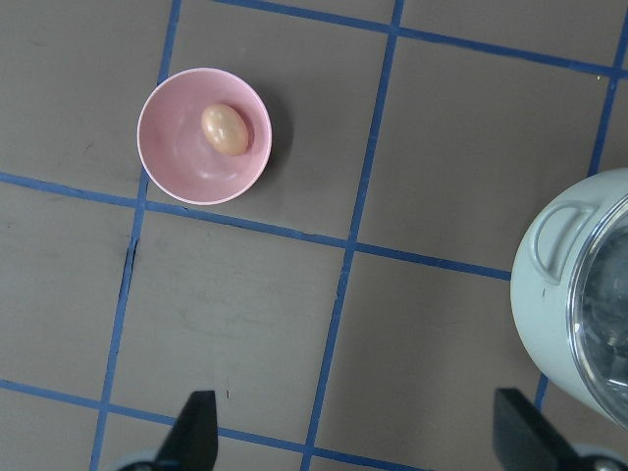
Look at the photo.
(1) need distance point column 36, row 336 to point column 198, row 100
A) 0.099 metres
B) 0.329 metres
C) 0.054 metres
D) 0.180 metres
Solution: B
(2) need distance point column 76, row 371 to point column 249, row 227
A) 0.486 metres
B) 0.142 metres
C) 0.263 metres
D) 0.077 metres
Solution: C
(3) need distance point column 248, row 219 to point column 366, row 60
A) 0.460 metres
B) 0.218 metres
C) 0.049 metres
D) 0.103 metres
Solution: B
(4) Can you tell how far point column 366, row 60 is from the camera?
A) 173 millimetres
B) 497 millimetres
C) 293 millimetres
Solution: B
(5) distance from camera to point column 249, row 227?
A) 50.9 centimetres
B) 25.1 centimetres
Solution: A
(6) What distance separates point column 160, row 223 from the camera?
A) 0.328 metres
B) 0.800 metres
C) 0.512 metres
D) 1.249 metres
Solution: C
